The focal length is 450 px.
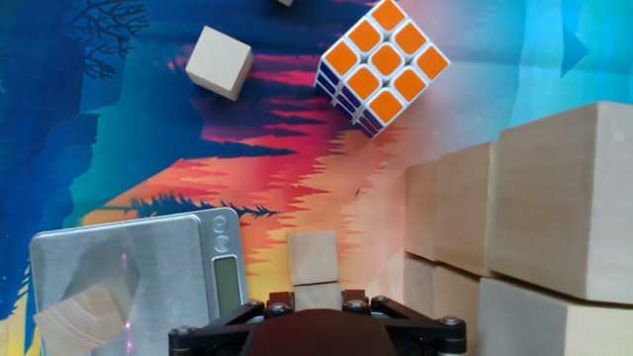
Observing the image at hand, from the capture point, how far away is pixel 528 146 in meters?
0.168

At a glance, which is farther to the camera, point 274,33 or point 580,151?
point 274,33

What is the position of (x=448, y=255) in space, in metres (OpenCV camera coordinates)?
(0.066, 0.037, 0.231)

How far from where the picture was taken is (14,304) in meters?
0.284

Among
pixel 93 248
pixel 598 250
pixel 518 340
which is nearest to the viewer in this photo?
pixel 598 250

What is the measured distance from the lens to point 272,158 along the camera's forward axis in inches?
11.95

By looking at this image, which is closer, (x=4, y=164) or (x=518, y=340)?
(x=518, y=340)

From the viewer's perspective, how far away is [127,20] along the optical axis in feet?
0.975

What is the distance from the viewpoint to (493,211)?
0.190m

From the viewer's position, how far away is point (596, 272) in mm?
132

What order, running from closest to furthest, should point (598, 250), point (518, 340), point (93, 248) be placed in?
point (598, 250), point (518, 340), point (93, 248)

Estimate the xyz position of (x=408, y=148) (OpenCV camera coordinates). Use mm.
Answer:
(62, -25, 313)

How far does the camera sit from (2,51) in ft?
0.946

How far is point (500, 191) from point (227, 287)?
18.0cm

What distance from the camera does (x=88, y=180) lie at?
29.1cm

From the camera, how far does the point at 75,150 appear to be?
29.1cm

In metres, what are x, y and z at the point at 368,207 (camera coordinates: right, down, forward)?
(0.033, 0.016, 0.309)

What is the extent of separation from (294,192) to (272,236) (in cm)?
3.3

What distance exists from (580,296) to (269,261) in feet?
0.662

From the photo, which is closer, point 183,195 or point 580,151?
point 580,151

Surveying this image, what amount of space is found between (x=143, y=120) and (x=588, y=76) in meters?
0.317

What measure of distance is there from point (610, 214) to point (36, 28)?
1.093 feet
